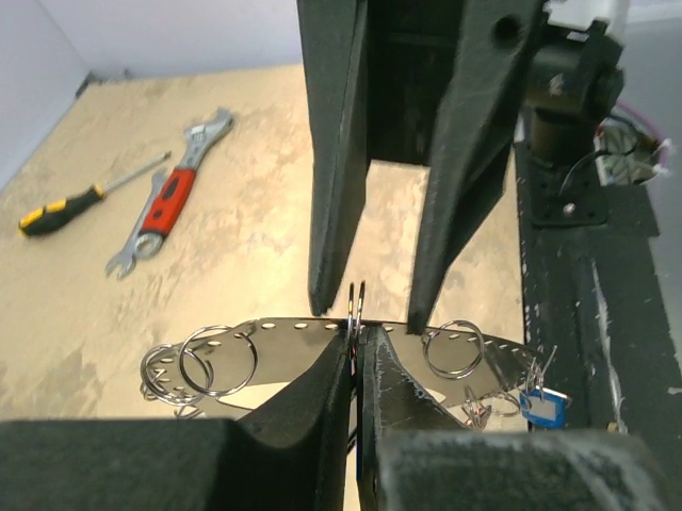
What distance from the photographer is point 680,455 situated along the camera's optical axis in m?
0.288

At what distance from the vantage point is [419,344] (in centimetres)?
15.0

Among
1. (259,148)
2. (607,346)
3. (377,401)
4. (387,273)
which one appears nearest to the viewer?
(377,401)

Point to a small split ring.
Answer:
(356, 303)

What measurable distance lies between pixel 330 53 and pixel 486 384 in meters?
0.118

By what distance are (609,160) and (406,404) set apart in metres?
0.469

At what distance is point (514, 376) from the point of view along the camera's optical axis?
0.515 feet

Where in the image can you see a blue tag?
(545, 406)

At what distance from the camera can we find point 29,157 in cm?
75.8

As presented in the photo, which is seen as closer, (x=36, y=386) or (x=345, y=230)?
(x=345, y=230)

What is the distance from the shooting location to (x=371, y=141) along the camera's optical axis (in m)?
0.173

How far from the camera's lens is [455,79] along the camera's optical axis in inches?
4.56

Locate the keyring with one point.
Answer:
[253, 367]

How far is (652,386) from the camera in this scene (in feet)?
1.040

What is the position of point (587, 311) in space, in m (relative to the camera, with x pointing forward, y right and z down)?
(0.366, 0.208, 0.047)

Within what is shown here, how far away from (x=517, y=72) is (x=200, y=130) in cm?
59.1

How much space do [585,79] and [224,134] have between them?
46.7 centimetres

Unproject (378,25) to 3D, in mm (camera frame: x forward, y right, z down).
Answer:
(144, 12, -73)

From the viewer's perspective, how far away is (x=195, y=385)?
148 millimetres

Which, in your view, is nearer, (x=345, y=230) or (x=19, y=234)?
(x=345, y=230)
